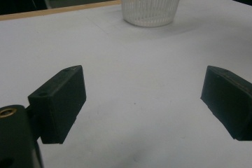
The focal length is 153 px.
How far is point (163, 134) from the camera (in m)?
0.151
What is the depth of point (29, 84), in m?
0.186
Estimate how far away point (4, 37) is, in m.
0.262
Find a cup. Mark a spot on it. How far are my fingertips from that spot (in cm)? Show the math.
Where the fingertips would meet: pixel (143, 77), depth ≈ 10.8 cm
Cup: pixel (150, 11), depth ≈ 30.4 cm
Forward = object depth - fingertip depth = 30.4 - 10.8 = 19.6 cm
Right of the fingertips ≈ 2.1 cm
Down from the fingertips ≈ -14.1 cm
Distance = sqrt(forward^2 + right^2 + down^2) = sqrt(19.6^2 + 2.1^2 + (-14.1)^2) = 24.2 cm
